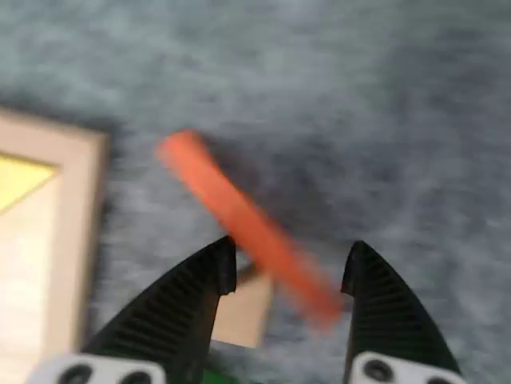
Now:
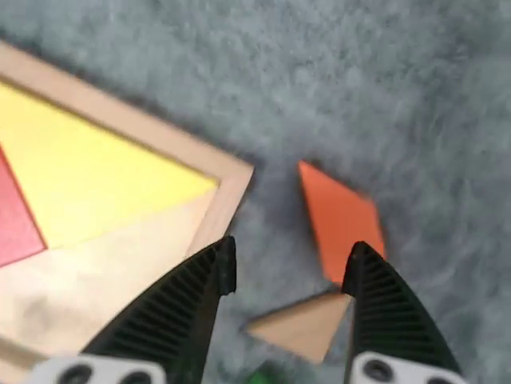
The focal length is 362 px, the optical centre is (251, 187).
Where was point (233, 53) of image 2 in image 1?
out of view
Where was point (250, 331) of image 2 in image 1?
hidden
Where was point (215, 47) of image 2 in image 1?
out of view
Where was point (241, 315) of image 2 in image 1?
hidden
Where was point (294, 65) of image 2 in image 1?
out of view
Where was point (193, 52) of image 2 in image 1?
out of view
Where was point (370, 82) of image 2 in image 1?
out of view
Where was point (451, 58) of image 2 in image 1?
out of view
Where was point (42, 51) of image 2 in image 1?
out of view
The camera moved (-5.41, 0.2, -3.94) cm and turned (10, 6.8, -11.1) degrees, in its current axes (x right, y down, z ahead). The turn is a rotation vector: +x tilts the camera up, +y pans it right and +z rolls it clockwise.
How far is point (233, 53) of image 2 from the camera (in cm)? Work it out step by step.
In image 1: out of view, so can't triangulate
Estimated depth ~ 14.5 cm
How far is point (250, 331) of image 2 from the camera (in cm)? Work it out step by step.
In image 1: hidden, so can't triangulate
Estimated depth ~ 16.1 cm
